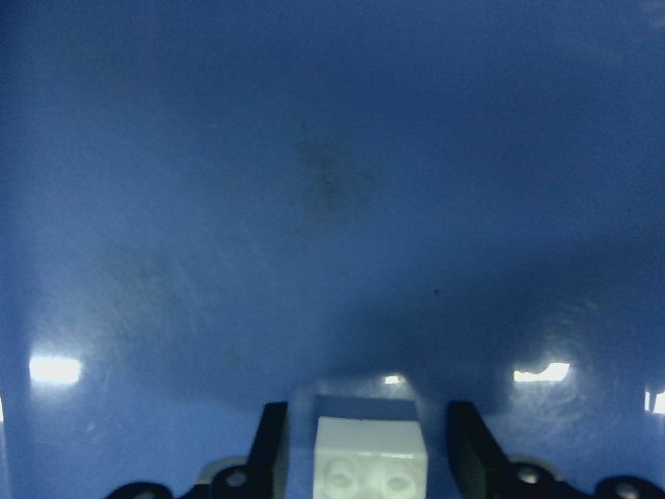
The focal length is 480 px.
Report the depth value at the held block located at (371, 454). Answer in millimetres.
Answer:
135 mm
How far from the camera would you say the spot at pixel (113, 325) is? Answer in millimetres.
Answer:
154 mm
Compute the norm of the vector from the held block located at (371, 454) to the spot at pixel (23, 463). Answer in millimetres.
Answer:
120 mm
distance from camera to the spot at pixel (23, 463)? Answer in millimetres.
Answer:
162 mm
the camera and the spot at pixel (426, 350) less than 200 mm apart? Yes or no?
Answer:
yes
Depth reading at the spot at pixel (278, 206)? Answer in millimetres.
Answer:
146 mm
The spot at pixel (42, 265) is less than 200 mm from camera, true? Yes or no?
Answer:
yes
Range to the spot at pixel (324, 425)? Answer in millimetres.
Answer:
148 mm
